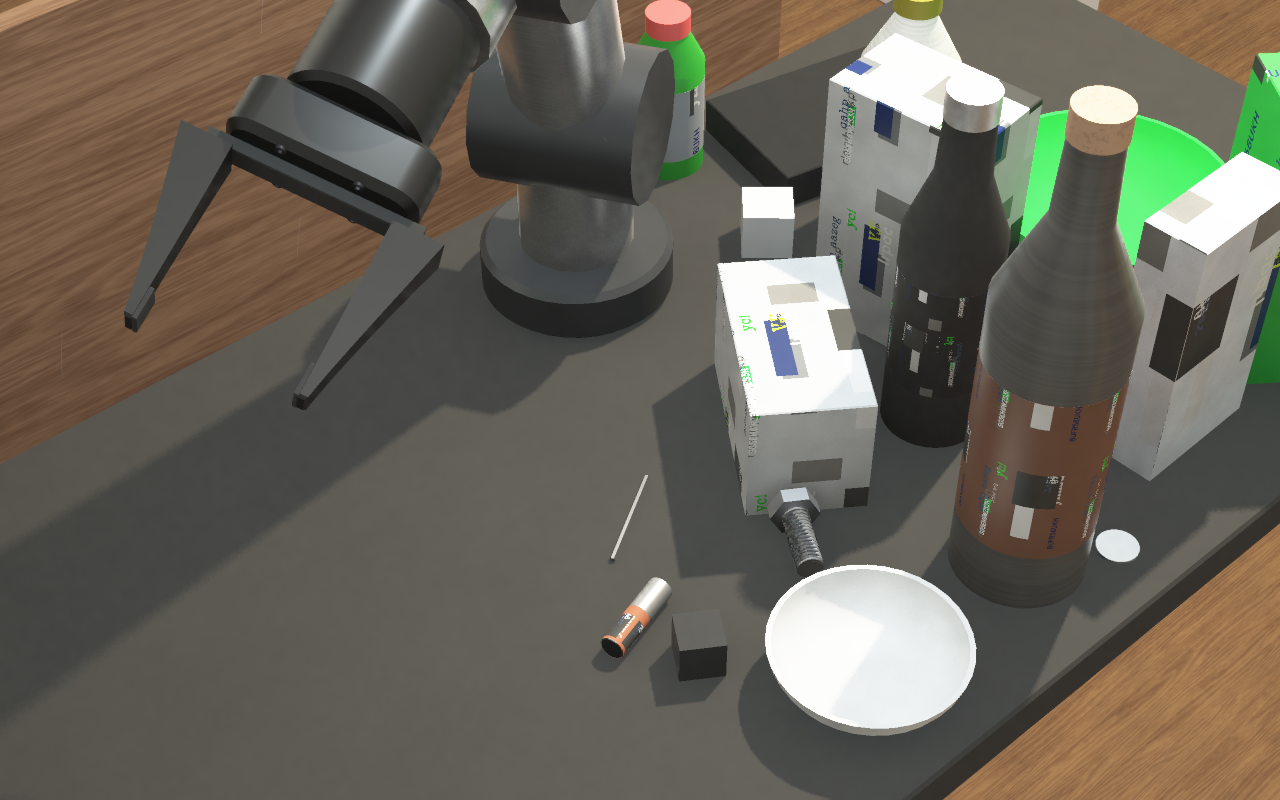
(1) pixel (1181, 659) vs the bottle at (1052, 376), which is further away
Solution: pixel (1181, 659)
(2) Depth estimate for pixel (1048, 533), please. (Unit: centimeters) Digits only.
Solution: 101.1
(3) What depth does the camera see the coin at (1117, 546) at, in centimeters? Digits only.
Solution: 108.2
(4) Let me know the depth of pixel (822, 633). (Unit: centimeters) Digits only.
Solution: 103.1
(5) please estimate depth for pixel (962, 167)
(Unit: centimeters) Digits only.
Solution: 102.0
